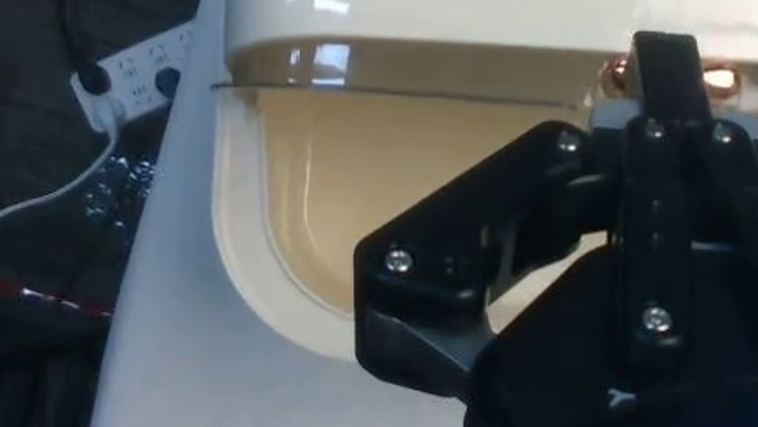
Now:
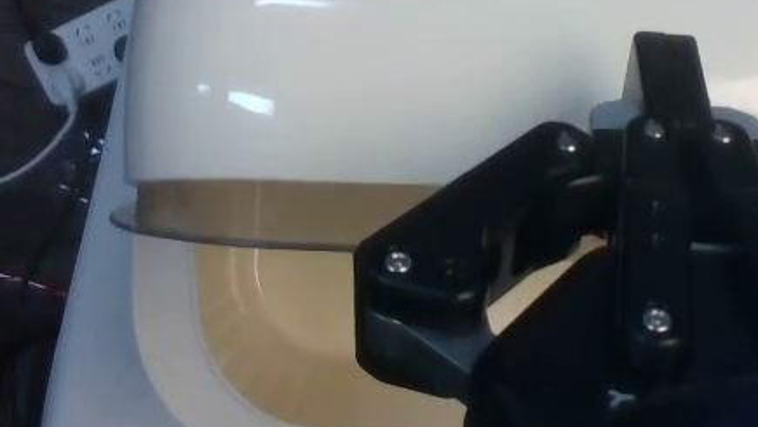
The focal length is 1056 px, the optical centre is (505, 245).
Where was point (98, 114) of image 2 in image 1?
[141, 140]
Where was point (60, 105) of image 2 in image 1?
[101, 132]
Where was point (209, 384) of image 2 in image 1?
[278, 280]
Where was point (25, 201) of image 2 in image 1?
[63, 222]
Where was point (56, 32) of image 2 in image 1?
[101, 64]
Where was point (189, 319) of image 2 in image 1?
[262, 223]
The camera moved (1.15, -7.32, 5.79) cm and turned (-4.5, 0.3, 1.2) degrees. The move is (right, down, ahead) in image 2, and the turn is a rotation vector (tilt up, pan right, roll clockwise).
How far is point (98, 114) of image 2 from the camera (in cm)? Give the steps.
Same point in image 1: (141, 140)
Lens distortion: small
Without the rotation = (141, 140) rotated by (4.5, -0.3, -1.2) degrees = (128, 63)
Parallax in y = 63 - 114 = -51 px
Pixels from centre = 63 - 245 = -182 px
Depth = (focal length * move down - pixels from centre * move ahead) / parallax = (1056 * (-7.32) - (-182) * 5.79) / (-51) = (-7729.92 - (-1053.78)) / (-51) = -6676.14 / (-51) = 130.9 cm
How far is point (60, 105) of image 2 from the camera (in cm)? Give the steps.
Same point in image 1: (101, 132)
Lens distortion: small
Without the rotation = (101, 132) rotated by (4.5, -0.3, -1.2) degrees = (87, 56)
Parallax in y = 56 - 105 = -49 px
Pixels from centre = 56 - 245 = -189 px
Depth = (focal length * move down - pixels from centre * move ahead) / parallax = (1056 * (-7.32) - (-189) * 5.79) / (-49) = (-7729.92 - (-1094.31)) / (-49) = -6635.61 / (-49) = 135.4 cm
